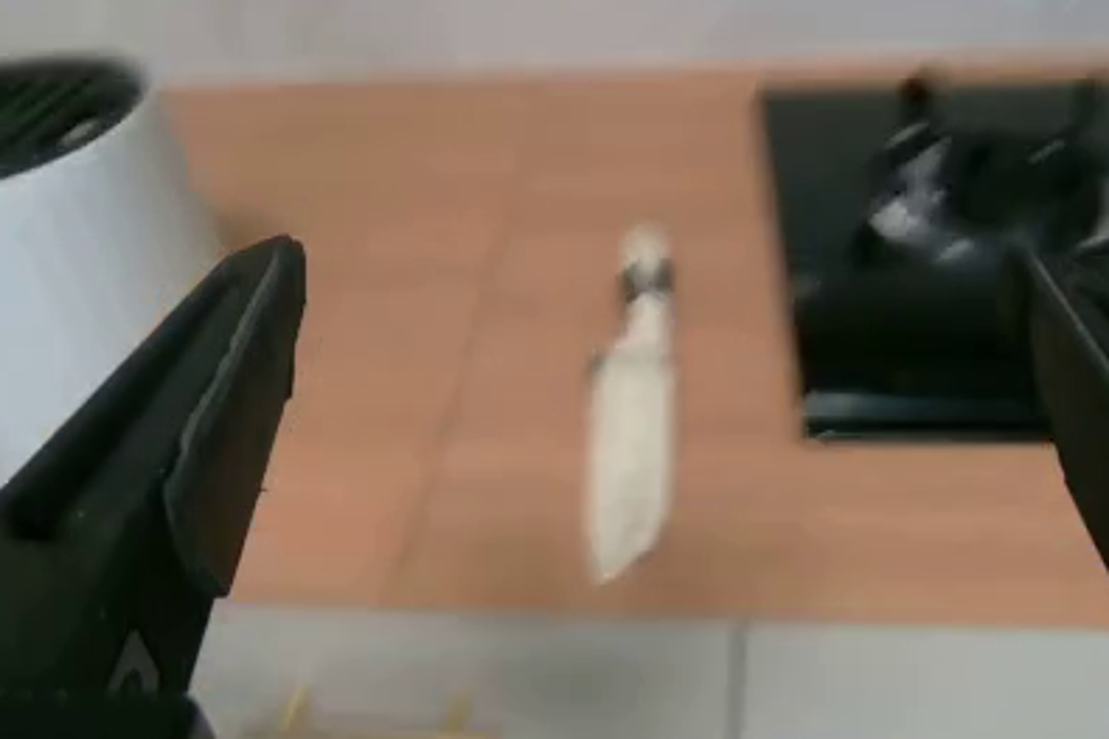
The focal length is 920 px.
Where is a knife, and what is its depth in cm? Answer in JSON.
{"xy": [630, 406], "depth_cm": 47.9}
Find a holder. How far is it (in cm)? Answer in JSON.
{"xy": [18, 251], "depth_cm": 37.4}
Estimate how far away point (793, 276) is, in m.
0.57
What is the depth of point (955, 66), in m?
0.85
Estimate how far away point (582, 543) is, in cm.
43.6
